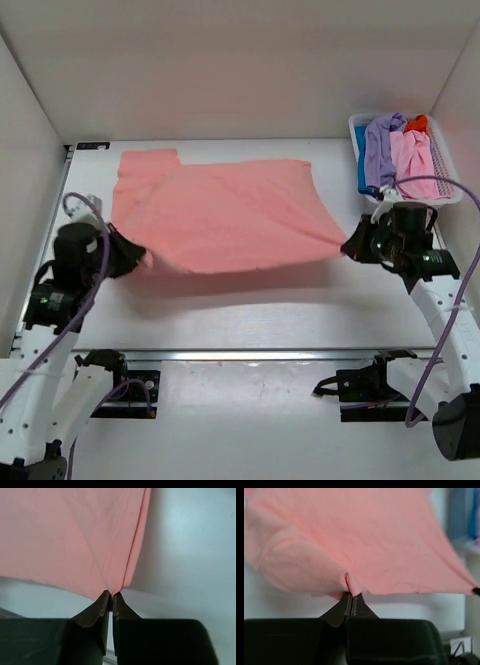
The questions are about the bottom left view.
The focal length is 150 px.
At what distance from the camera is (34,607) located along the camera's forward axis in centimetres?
41.1

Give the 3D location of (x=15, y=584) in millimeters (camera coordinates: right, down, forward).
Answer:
(-313, 25, 437)

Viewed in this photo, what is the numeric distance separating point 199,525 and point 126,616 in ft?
0.806

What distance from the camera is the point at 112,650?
12.95 inches

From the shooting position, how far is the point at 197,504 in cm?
25.2

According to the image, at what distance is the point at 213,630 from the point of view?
0.252 meters

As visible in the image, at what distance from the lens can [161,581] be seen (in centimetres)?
28.1

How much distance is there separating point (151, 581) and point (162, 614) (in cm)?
6.8

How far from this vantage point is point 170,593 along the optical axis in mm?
275

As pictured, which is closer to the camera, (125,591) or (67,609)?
(125,591)

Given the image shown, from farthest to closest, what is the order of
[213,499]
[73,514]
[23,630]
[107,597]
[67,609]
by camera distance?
1. [67,609]
2. [73,514]
3. [213,499]
4. [107,597]
5. [23,630]

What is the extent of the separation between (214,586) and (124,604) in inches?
8.56

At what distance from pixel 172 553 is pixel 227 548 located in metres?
0.087

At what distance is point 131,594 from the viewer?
30.3cm

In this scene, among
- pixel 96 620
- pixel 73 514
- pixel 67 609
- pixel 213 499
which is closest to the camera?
pixel 96 620

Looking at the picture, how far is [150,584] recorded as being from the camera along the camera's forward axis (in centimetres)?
28.9

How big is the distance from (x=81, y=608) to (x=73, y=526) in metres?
0.190

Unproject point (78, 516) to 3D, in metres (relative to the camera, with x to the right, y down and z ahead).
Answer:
(-0.077, -0.115, 0.280)

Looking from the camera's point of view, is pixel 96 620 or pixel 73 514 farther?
pixel 73 514

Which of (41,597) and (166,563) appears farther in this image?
(41,597)

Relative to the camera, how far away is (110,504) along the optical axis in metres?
0.245

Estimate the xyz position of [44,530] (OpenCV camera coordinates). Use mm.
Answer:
(-160, -99, 314)

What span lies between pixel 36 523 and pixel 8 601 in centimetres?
28.7
